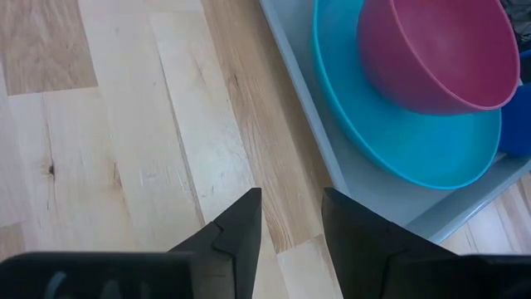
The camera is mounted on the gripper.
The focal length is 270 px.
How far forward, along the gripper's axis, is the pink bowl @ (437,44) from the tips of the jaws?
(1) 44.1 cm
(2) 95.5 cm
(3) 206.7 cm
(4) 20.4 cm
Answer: 4
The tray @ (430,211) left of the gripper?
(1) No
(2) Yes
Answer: 1
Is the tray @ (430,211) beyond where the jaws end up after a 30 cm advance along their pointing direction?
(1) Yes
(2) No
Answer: 2
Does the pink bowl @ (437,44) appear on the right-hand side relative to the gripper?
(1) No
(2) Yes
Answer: 2
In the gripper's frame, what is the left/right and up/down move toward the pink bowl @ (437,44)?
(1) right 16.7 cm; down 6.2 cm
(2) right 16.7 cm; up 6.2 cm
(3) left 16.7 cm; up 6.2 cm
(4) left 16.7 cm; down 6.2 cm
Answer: 2
